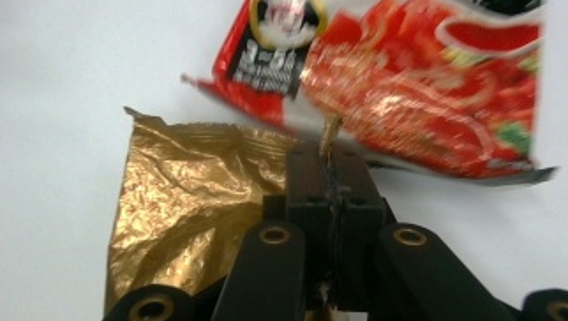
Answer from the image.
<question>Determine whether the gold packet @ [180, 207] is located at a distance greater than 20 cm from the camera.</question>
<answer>no</answer>
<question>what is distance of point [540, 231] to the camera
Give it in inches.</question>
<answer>6.8 in</answer>
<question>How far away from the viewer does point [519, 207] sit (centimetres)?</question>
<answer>17.7 cm</answer>
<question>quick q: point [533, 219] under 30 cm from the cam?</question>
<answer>yes</answer>
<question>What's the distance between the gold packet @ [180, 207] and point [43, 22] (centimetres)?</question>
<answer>16.4 cm</answer>
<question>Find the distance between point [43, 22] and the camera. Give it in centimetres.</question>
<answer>20.9 cm</answer>
